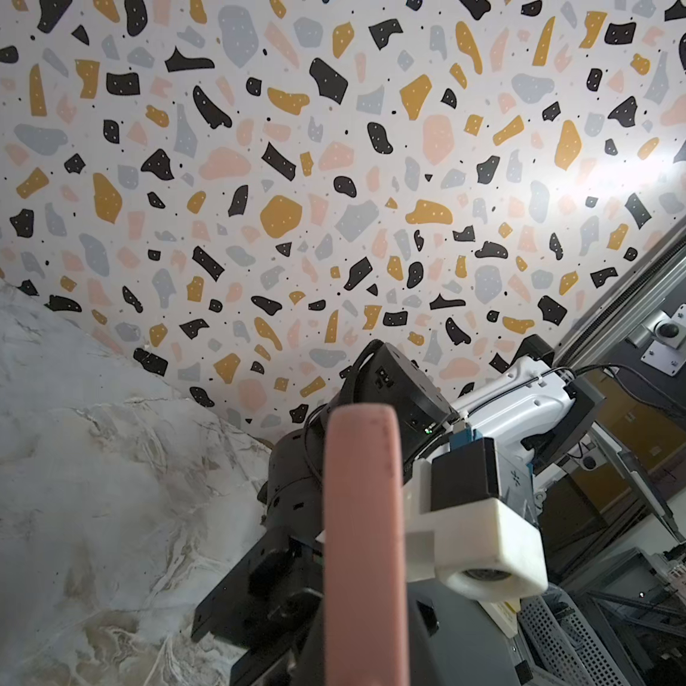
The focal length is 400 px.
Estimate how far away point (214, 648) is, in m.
0.40
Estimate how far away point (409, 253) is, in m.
0.67
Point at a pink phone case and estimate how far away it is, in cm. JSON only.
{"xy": [364, 576], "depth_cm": 6.9}
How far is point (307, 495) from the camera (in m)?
0.22
